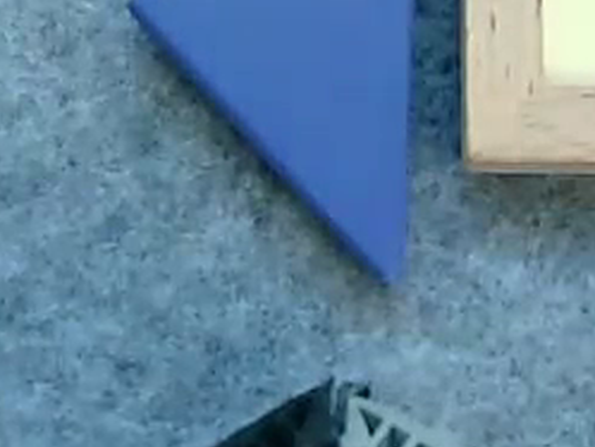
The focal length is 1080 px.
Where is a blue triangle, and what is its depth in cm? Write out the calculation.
Location: (287, 10)
Endpoints: (132, 8), (411, 16)
Apparent size = sqrt((411 - 132)^2 + (16 - 8)^2) = 279 px
Real size ≈ 3.3 cm
Distance = focal length * real size / apparent size = 1080 * 3.3 / 279 = 12.8 cm
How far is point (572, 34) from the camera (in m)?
0.134
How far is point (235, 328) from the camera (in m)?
0.134
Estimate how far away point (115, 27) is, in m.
0.137
